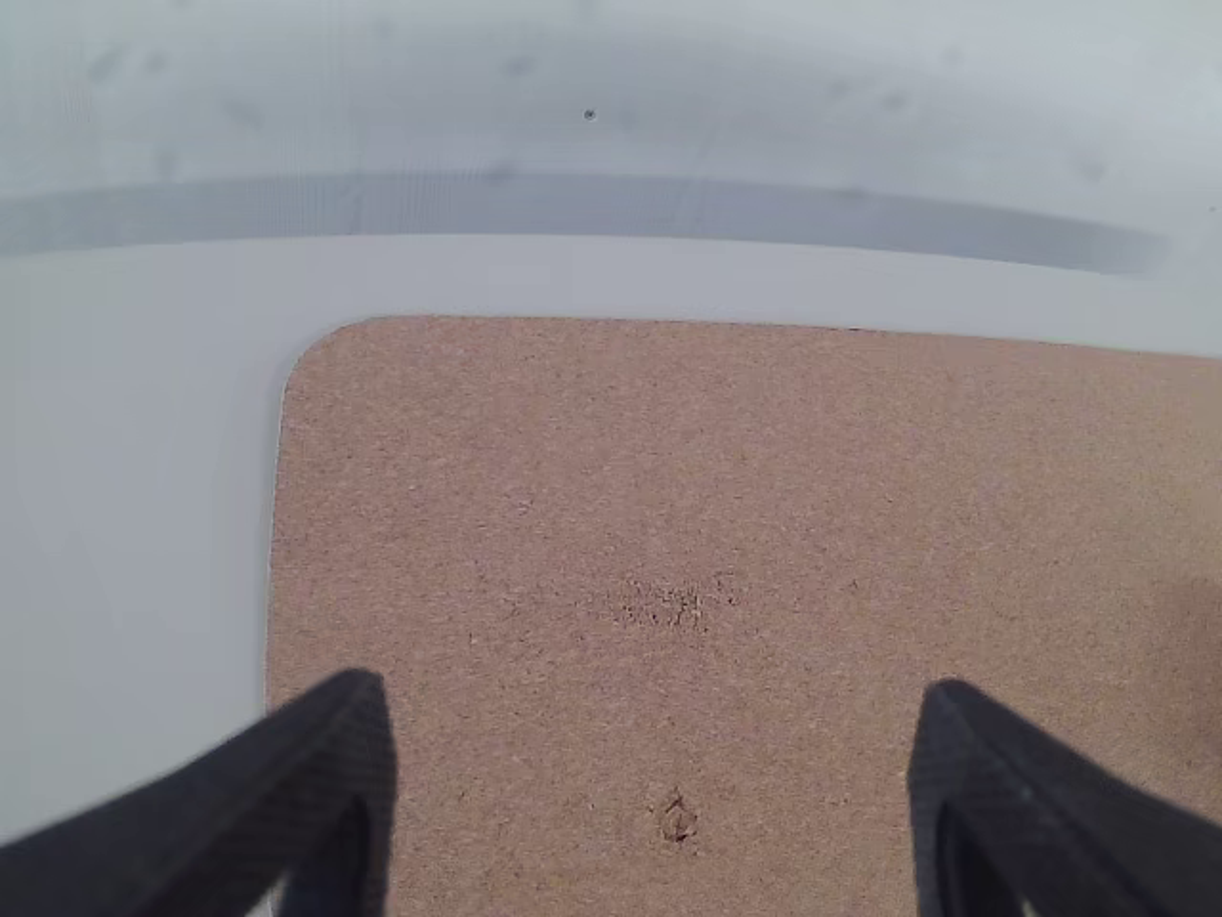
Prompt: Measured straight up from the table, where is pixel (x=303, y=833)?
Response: 21.1 cm

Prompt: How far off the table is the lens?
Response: 29.5 cm

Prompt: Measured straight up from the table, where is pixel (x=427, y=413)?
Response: 0.0 cm

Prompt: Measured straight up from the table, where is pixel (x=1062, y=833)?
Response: 23.2 cm

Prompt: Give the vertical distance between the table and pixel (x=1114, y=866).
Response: 23.8 cm

